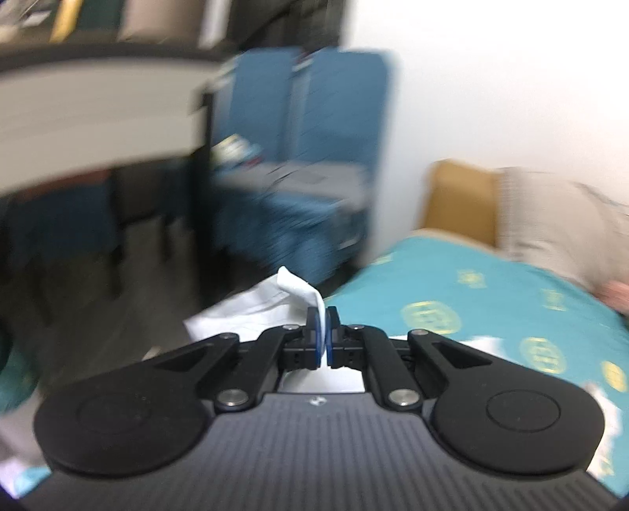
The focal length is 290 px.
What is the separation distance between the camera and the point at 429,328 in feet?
1.24

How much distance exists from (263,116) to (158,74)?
2.782ft

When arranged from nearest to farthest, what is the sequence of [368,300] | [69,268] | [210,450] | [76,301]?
[210,450] → [368,300] → [76,301] → [69,268]

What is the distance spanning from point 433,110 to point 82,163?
3.232 ft

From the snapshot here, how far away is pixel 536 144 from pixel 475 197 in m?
0.31

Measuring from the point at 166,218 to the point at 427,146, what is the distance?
104.8cm

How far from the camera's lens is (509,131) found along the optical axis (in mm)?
743

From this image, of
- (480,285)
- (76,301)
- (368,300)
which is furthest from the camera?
(76,301)

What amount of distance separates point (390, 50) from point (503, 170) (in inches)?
23.26

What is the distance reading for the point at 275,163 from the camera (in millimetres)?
1175

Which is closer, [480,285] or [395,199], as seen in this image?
[480,285]

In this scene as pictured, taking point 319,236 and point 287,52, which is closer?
point 319,236

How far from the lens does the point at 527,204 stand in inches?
24.55

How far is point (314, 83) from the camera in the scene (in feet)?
3.36

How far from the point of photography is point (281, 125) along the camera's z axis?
112.8 cm

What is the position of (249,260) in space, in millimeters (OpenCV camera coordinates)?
(-223, 48, 901)

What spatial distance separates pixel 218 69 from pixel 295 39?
38.28 inches

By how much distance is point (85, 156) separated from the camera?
1.051ft

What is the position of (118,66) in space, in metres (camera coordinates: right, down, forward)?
(-0.287, -0.256, 0.284)

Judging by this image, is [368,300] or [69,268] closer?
[368,300]

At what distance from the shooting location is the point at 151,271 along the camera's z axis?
1.06 metres

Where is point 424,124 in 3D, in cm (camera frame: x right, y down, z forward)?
(36.1, -41.6, 90.3)

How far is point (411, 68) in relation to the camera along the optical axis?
0.86 metres
